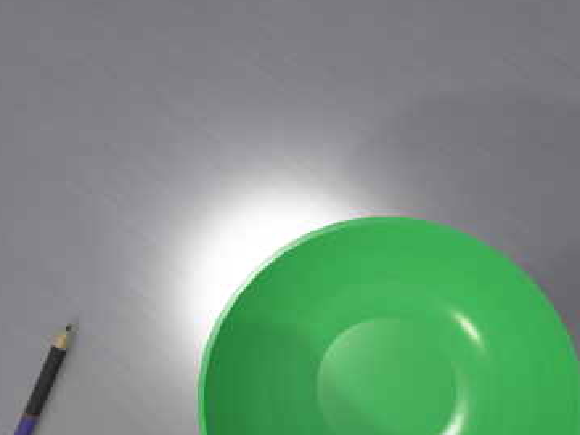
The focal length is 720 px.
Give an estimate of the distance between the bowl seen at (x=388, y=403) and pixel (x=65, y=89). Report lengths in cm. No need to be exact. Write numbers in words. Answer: Twenty-three centimetres
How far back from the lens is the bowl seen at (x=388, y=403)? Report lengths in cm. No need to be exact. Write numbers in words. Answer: Thirty-five centimetres
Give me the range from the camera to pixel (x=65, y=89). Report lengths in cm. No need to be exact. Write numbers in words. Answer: Thirty-eight centimetres
